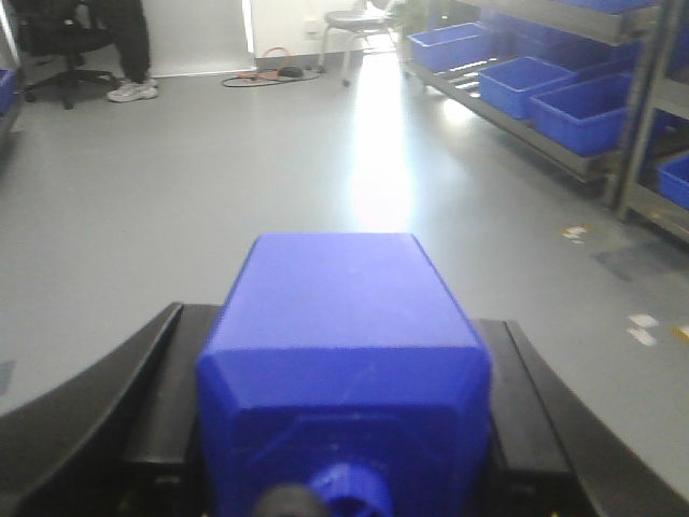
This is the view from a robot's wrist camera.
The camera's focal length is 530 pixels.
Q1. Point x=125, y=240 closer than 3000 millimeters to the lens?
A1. yes

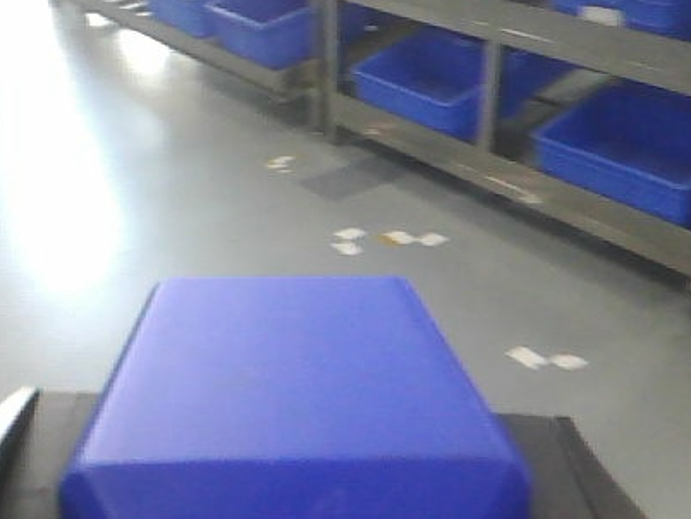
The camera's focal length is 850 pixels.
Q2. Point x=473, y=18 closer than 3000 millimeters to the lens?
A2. yes

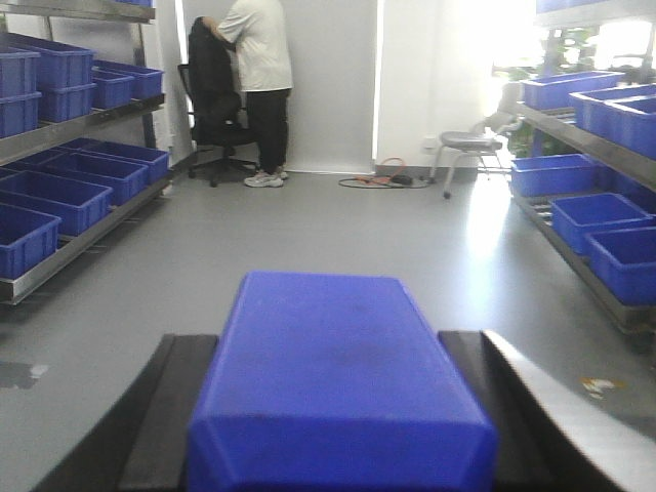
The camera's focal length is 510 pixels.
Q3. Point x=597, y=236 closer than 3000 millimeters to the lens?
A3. yes

